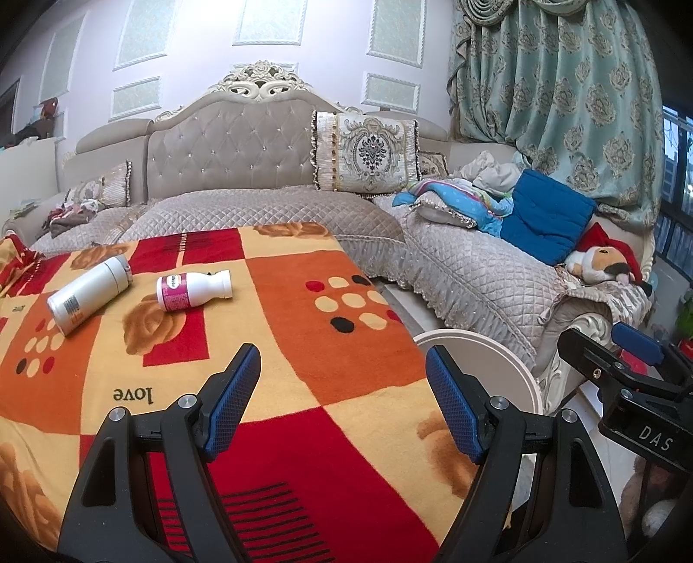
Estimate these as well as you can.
Based on this photo, what's the distance between the patterned blanket located at 277,329 and the shorter pink-labelled bottle located at 193,290 (mm)? Write numbers in words.
One hundred twenty-eight millimetres.

What is the distance between point 183,84 and point 195,131, measured point to point (mm)? Write numbers in words.
Four hundred seventy-six millimetres.

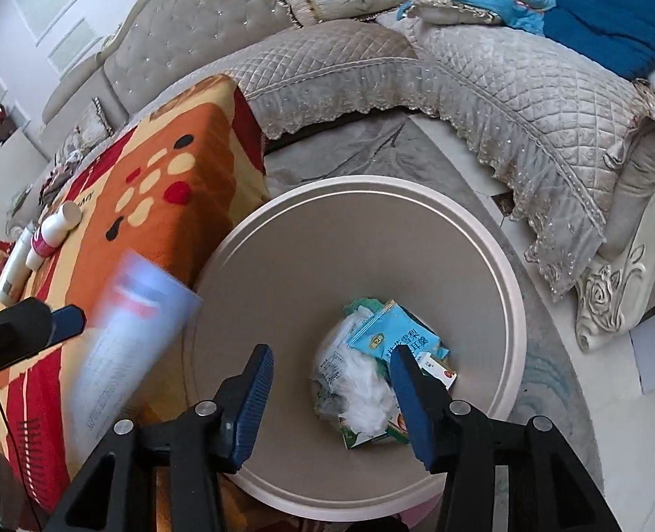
Based on this photo, what's the distance between the quilted sofa located at 489,82 and the round beige bin located at 508,275 (mm)? Write numbers in words.
Five hundred eighty-three millimetres.

What is the distance between the white crumpled tissue located at 362,392 and the light blue packet located at 395,336, measured point to point (mm)? Write numbers in words.
Seventy-eight millimetres.

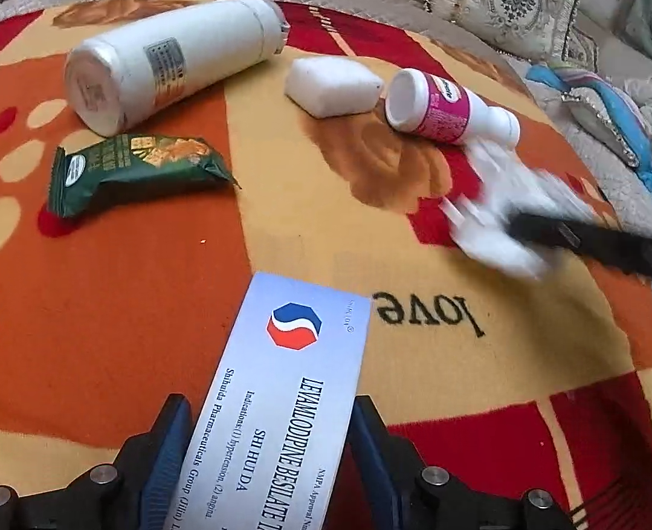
Based on this photo, what's the distance between the large white bottle located at 165,63 and the pink label located at 446,109 (mm)? Write numbers in words.
One hundred eighty millimetres.

What is the distance between the white foam block located at 335,86 and the green snack wrapper located at 135,172, measured point to point (mm)? Write numbers in words.
One hundred forty millimetres.

